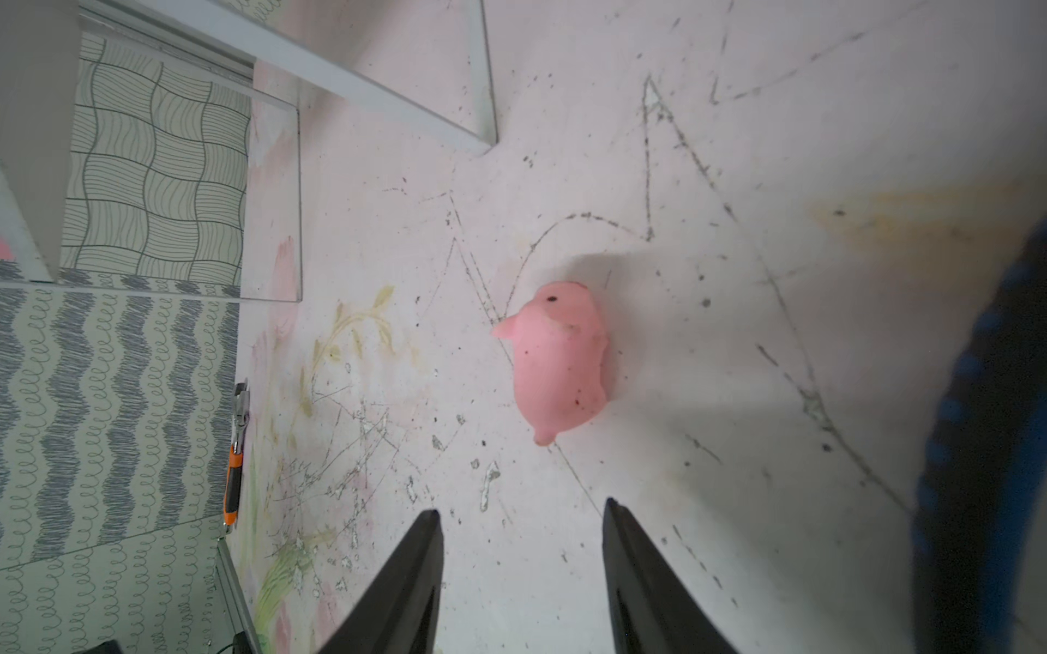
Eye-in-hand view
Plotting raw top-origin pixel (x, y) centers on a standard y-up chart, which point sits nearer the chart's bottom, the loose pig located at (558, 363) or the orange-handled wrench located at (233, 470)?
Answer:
the loose pig
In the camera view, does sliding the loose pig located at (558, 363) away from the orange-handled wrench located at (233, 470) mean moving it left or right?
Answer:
right
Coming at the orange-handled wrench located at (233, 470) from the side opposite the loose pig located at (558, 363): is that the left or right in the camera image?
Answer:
left
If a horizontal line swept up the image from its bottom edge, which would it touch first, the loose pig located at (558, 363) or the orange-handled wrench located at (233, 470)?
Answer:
the orange-handled wrench
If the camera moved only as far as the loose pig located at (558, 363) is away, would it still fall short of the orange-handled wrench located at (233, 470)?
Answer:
yes
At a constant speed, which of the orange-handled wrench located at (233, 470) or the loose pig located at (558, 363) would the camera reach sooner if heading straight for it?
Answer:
the loose pig
